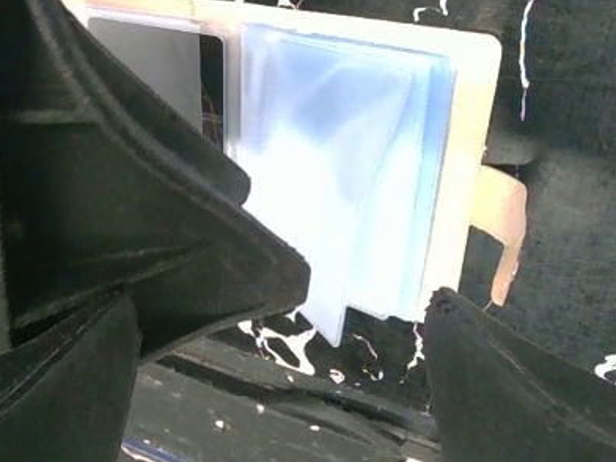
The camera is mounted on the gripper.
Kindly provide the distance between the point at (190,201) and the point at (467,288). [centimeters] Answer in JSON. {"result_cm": 12.4}
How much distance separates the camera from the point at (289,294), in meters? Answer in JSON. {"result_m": 0.179}
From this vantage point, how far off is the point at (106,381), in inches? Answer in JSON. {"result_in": 4.8}
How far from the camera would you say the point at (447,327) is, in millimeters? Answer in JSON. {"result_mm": 129}
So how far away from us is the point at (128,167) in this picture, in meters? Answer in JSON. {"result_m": 0.138}
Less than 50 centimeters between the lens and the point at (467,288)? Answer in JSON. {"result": true}
